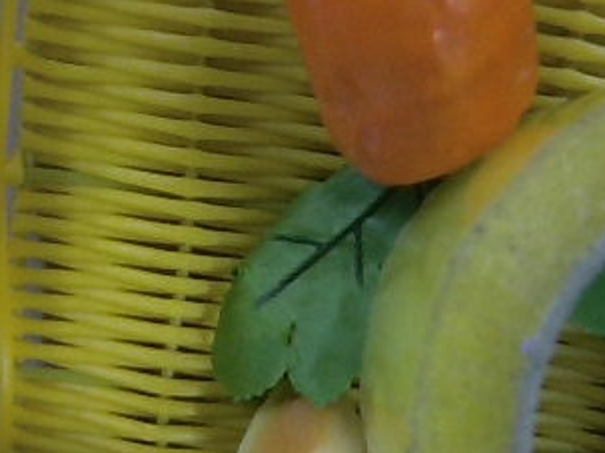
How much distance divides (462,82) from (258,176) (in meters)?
0.059

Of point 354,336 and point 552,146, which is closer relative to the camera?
point 552,146

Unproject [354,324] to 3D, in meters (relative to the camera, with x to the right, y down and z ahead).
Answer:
(0.010, 0.019, 0.176)

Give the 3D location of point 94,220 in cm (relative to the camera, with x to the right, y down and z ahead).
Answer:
(-4.2, -0.1, 19.2)

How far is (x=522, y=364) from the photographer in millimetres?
122

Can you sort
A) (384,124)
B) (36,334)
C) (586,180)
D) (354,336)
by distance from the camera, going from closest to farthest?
(586,180), (384,124), (354,336), (36,334)

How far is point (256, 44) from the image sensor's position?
0.178 metres

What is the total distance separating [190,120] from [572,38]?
2.97 inches

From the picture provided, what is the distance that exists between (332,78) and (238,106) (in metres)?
0.041

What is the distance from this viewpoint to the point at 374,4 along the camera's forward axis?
0.135m

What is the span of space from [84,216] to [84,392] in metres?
0.040

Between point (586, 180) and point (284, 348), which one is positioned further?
point (284, 348)

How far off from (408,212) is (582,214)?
5.5cm

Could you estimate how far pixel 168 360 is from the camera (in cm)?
20.1

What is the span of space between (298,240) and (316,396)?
3.0cm

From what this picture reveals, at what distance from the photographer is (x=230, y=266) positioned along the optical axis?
0.639 feet

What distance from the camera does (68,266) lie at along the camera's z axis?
196 mm

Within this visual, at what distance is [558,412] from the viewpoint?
0.199 meters

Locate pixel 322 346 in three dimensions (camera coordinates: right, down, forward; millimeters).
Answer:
(4, 23, 178)

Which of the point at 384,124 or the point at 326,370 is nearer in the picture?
the point at 384,124

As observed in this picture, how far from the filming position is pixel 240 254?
195 millimetres

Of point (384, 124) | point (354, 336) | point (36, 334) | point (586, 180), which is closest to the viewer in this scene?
point (586, 180)

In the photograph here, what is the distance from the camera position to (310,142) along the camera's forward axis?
184 millimetres
